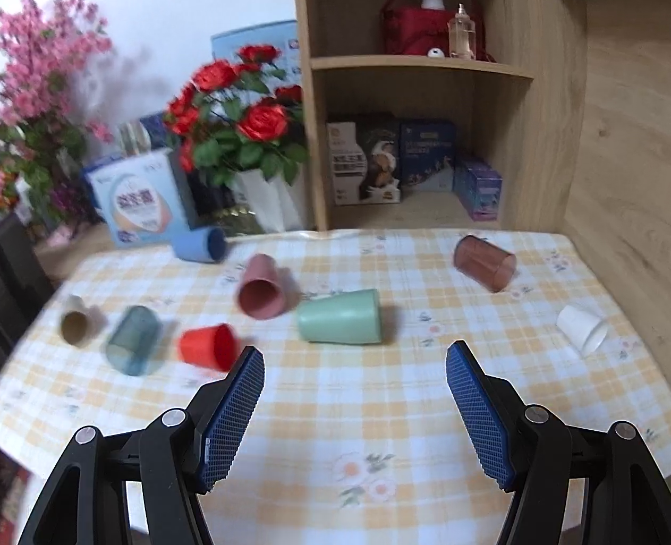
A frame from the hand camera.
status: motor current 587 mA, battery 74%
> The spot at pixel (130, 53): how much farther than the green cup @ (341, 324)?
approx. 31.4 centimetres
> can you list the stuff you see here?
there are several colored cups lying on their sides, a checkered tablecloth, red roses in a white pot, pink flowers, some boxes, a wooden shelf and two black gripper fingers with blue pads.
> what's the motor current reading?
the motor current is 587 mA.
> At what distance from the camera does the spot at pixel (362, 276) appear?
approx. 55.4 centimetres
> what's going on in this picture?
an open gripper is reaching over a table with a checkered floral cloth where a bunch of cups are tipped over, with flowers and a wooden shelf behind.
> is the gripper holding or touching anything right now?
no, nothing
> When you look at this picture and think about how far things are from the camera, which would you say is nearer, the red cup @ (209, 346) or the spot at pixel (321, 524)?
the spot at pixel (321, 524)
